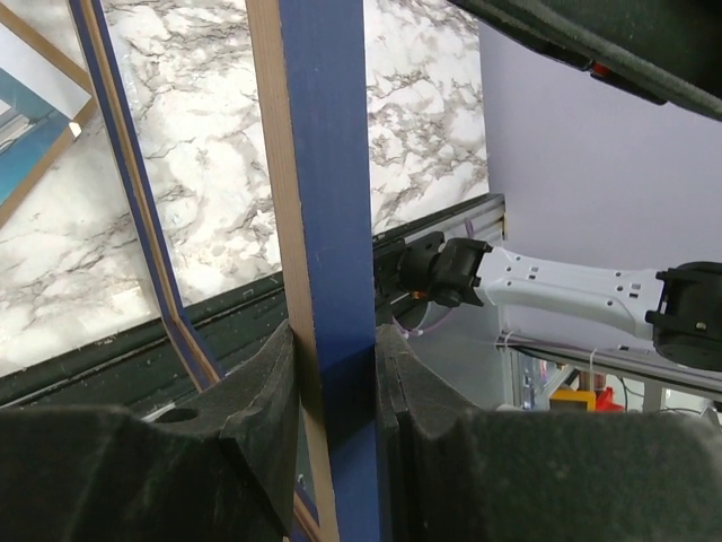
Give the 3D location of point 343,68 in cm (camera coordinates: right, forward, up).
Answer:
(-0.4, 9.4, 4.4)

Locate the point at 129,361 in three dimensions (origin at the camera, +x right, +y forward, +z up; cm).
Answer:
(-22.2, 41.5, -8.1)

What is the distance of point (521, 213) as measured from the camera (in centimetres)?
84.2

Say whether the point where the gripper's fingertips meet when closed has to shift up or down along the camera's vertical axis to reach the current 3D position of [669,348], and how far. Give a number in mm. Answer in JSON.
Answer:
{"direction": "down", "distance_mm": 50}

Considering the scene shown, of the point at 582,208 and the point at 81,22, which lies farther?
the point at 582,208

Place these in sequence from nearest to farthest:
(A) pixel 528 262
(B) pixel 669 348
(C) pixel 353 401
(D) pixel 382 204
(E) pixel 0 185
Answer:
(C) pixel 353 401, (E) pixel 0 185, (B) pixel 669 348, (A) pixel 528 262, (D) pixel 382 204

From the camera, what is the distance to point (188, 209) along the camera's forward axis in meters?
0.44

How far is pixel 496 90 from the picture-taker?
0.78m

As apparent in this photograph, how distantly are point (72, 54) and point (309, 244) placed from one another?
37.8 cm

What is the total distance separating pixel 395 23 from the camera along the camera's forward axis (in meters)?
0.61

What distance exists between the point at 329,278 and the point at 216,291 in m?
0.39

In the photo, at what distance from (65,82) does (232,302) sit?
246 mm

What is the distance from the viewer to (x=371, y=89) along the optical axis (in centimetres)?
58.9

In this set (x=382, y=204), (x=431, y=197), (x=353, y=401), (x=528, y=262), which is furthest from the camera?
(x=431, y=197)

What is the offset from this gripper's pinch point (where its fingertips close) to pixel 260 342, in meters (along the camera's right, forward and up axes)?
(-0.114, 0.364, -0.058)

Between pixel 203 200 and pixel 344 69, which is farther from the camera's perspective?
pixel 203 200

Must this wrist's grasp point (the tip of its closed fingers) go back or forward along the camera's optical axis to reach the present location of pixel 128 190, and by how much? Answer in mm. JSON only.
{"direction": "forward", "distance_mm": 237}

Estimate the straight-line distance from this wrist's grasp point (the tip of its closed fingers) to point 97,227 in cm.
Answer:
33.0

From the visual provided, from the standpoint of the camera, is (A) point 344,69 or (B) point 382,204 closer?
(A) point 344,69

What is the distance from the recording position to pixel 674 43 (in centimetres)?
12.1

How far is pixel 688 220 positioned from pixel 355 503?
738 mm

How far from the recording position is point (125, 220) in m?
0.40

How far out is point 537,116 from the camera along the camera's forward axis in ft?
2.46

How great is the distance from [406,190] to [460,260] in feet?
0.51

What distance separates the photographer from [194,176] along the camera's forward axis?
0.44 meters

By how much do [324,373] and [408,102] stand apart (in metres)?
0.60

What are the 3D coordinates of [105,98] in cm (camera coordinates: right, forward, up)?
(-20.6, 34.8, 14.1)
